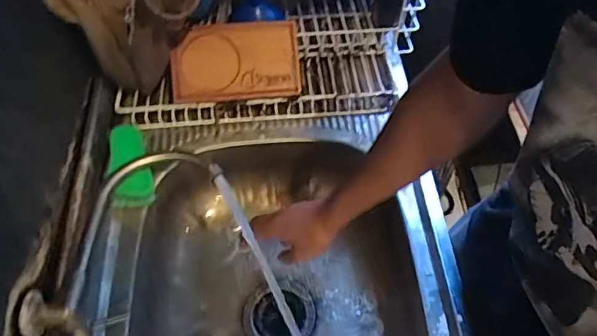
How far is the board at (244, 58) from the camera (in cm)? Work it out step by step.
Edges: (170, 66), (299, 58)
Physical span ≈ 20.3 cm
Span in the image = √((299 − 170)² + (66 − 58)²) = 129 px
Focal length ≈ 470 px
Distance = focal length × physical span ÷ span in the image = 470 × 20.3 ÷ 129 = 74.0 cm
